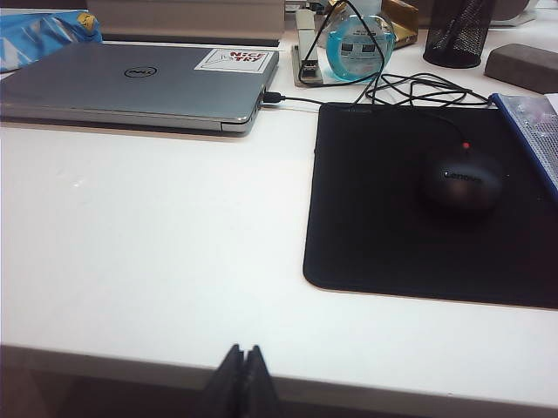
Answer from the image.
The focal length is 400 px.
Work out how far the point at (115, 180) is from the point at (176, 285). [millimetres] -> 144 mm
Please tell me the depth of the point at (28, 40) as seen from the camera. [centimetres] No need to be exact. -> 59 cm
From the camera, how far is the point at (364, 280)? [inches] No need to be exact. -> 10 in
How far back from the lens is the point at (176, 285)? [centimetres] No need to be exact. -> 26 cm
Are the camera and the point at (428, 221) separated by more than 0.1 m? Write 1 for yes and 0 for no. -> 1
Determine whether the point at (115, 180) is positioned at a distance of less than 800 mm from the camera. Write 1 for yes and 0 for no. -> 1
